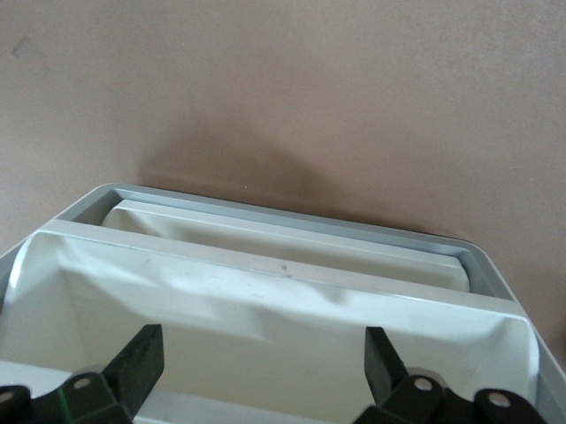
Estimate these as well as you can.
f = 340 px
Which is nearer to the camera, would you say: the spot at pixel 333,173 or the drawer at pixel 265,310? Should be the drawer at pixel 265,310.
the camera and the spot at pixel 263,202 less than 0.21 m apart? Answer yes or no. No.
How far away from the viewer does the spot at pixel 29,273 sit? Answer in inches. Close to 6.8 in.
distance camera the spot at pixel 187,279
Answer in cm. I'd say 18.1 cm.
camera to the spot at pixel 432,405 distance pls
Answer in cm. 9.7 cm, roughly.
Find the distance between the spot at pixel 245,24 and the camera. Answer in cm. About 20.0 cm from the camera.
